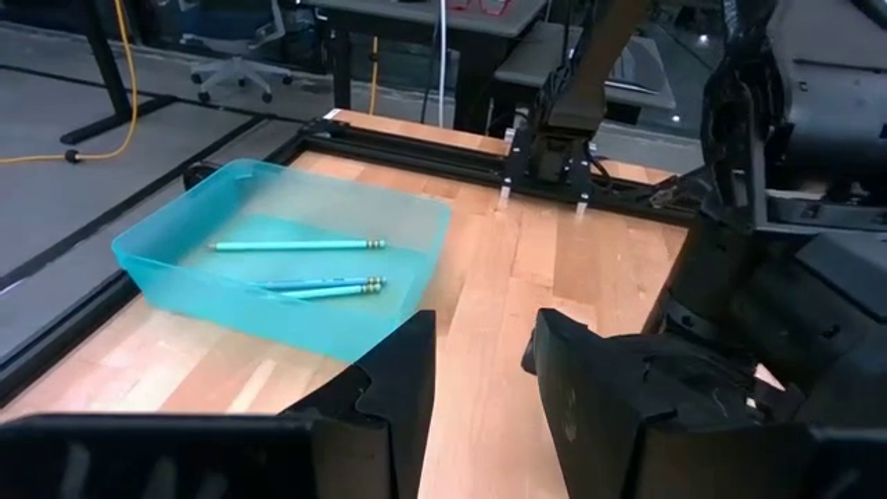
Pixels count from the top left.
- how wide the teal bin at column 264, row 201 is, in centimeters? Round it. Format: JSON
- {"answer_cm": 26}
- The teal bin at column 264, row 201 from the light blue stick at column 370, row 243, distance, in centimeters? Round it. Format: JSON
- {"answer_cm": 14}
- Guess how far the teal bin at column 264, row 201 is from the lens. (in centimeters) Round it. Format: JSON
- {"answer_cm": 53}
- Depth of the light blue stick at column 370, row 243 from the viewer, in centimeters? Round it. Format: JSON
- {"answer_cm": 51}
